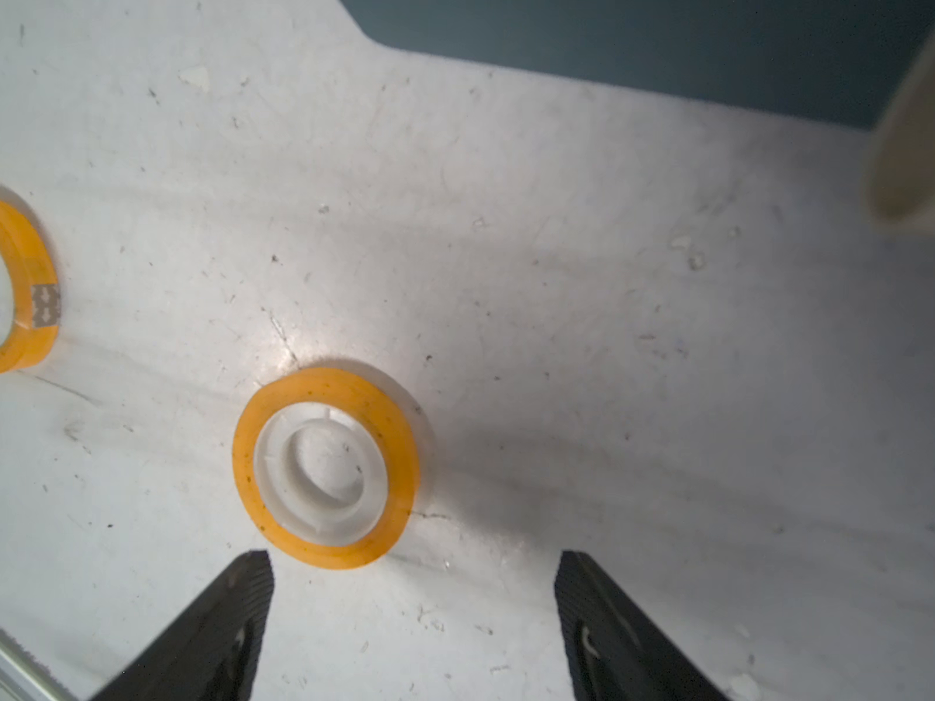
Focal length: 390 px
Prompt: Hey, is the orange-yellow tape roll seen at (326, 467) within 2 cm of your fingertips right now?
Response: No

